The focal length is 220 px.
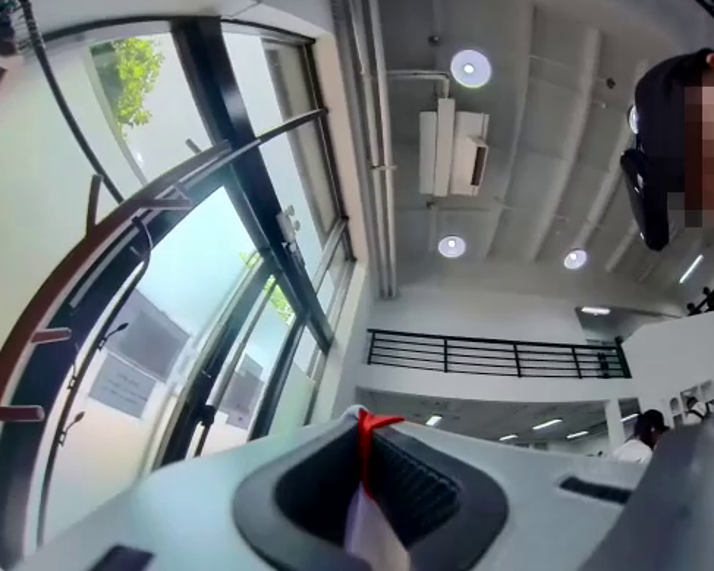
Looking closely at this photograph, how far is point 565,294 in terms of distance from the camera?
185.95 inches

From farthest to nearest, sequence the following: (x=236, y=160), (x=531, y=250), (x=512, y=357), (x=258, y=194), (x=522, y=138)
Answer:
1. (x=531, y=250)
2. (x=512, y=357)
3. (x=522, y=138)
4. (x=258, y=194)
5. (x=236, y=160)

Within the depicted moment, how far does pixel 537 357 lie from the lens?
3.764 m

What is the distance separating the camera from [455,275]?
5.528 m

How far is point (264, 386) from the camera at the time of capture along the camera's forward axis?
68.22 inches

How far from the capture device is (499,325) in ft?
14.448

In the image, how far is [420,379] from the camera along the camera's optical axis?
3.802 metres

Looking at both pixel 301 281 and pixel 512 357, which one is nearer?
pixel 301 281

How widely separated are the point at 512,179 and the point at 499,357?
3.658m

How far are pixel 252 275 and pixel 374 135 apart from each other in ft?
8.604

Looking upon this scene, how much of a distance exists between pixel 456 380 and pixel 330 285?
2895mm

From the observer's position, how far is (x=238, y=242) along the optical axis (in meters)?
1.470

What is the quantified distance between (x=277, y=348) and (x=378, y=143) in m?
3.040

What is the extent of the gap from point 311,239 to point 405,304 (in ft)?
9.817

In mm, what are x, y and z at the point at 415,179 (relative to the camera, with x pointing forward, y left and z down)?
(4222, -1158, -2134)

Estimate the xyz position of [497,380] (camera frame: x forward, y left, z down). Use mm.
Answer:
(3547, -2697, 1761)

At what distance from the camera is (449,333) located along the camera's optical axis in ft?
14.503

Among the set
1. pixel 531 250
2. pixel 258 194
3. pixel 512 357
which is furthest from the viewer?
pixel 531 250

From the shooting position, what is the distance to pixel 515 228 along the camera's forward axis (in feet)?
15.097

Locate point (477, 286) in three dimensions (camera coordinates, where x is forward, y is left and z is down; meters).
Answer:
(5.205, -3.029, -0.013)

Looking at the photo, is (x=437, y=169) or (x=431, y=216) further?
(x=431, y=216)

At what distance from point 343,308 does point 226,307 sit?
2.404 meters

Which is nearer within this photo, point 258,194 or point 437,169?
point 258,194
